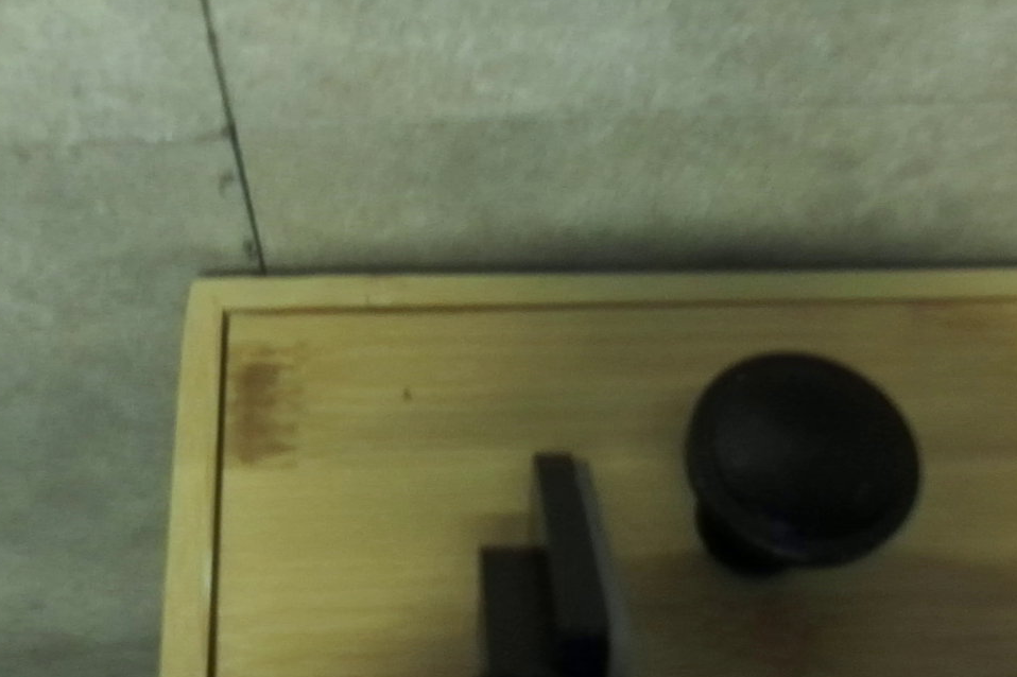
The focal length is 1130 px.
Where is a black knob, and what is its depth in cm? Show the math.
Location: (800, 449)
Endpoints: (688, 475), (915, 443)
Size in the image = sqrt((915 - 688)^2 + (475 - 443)^2) = 229 px
Physical size ≈ 3.3 cm
Distance from the camera = focal length * physical size / size in the image = 1130 * 3.3 / 229 = 16.3 cm
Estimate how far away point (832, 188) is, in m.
0.176
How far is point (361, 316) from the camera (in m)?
0.182
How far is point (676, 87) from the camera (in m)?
0.155
